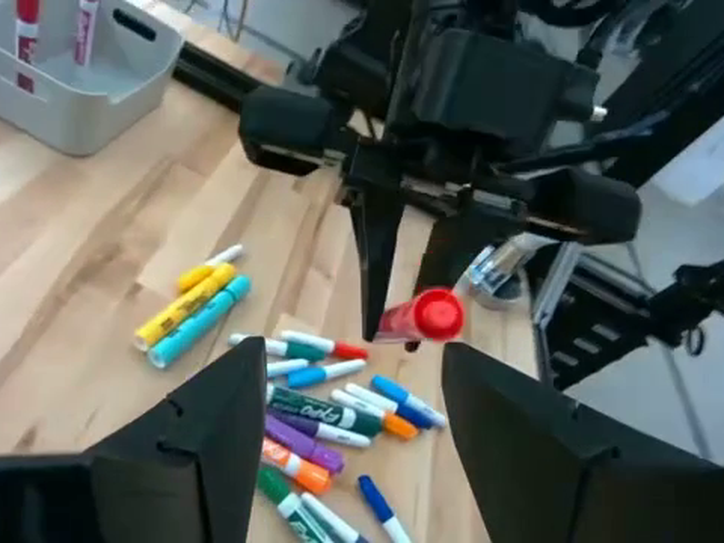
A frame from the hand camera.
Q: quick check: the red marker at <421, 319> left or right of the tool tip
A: I'm going with right.
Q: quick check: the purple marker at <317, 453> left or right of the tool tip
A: I'm going with left.
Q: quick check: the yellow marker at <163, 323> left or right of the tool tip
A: I'm going with left.
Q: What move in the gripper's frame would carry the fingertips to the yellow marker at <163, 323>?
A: It's 5.3 in left, 4.5 in down and 10.3 in forward in the gripper's frame.
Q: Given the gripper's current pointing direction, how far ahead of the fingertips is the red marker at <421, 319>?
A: Around 2.1 in to go.
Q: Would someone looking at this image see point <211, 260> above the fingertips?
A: Yes.
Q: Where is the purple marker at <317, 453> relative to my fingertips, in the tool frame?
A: In the end effector's own frame, reaching the purple marker at <317, 453> takes a move of 0.4 in left, 8.1 in down and 8.5 in forward.
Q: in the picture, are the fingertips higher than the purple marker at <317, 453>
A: Yes.
